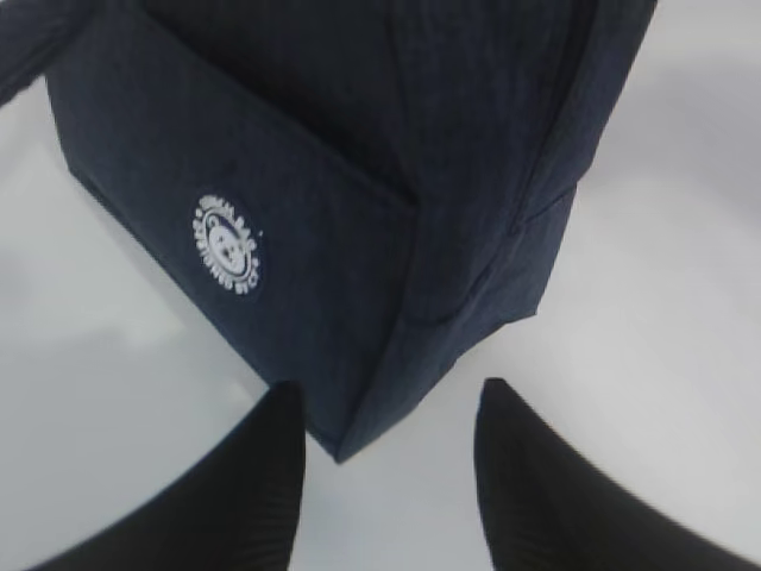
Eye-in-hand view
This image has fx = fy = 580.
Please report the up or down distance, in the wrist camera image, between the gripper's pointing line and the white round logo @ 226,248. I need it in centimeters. You need 1.8 cm up.
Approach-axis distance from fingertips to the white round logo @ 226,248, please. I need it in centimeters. Estimated 6.8 cm.
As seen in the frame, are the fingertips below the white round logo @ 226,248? Yes.
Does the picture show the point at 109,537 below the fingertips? Yes.
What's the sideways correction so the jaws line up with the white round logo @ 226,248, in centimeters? Roughly 5.0 cm to the left for the white round logo @ 226,248.
